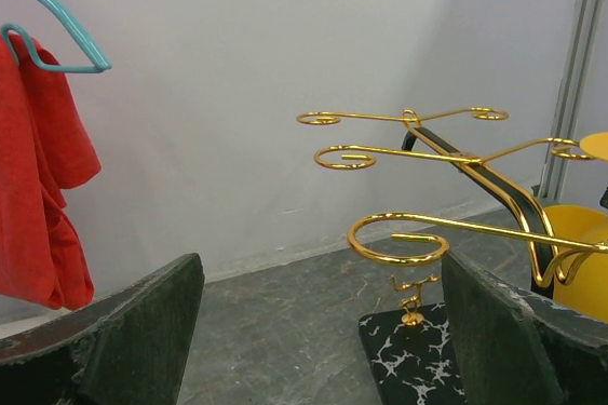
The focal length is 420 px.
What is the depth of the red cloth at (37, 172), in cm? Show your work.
Actual size ≈ 19.3 cm
Opposite edges: (37, 67), (37, 302)
Size in pixels = 302 − 67 = 235 px
Depth = focal length × actual size / size in pixels = 420 × 19.3 / 235 = 34.5 cm
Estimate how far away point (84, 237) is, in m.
0.592
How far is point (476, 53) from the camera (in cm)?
71.4
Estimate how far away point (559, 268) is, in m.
0.253
